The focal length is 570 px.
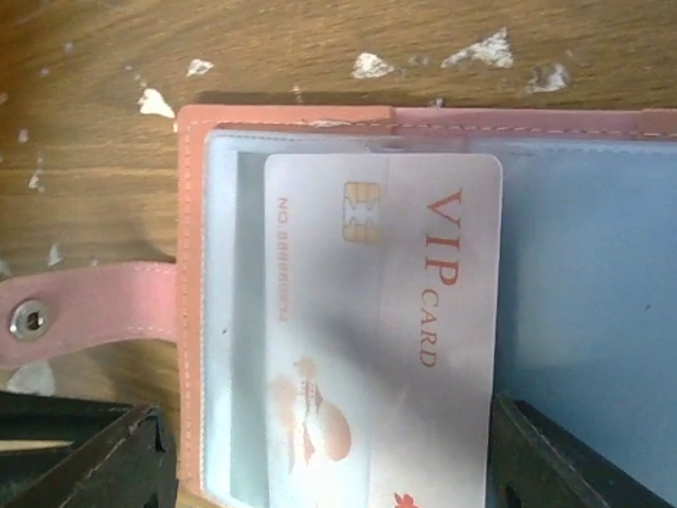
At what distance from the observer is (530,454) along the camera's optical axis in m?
0.080

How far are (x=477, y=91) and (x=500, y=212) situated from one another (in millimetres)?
29

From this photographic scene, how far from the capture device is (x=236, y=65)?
133mm

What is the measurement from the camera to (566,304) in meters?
0.087

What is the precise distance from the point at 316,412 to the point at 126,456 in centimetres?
4.6

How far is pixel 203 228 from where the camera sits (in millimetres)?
137

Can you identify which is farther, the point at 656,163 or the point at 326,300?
the point at 326,300

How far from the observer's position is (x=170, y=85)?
0.146 metres

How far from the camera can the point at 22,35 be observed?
0.592 feet

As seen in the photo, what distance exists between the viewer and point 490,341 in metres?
0.089

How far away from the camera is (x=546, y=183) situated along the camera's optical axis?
8.7 cm

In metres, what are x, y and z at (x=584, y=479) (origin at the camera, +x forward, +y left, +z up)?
(0.067, -0.029, -0.027)

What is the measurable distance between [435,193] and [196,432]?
0.096 m

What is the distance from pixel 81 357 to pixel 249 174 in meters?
0.101

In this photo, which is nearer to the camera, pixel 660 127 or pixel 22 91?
pixel 660 127

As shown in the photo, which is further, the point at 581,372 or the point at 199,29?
the point at 199,29

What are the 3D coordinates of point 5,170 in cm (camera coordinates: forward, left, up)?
(19.6, 11.9, 3.0)

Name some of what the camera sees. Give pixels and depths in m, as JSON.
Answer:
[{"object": "white credit card", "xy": [385, 325], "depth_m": 0.102}]
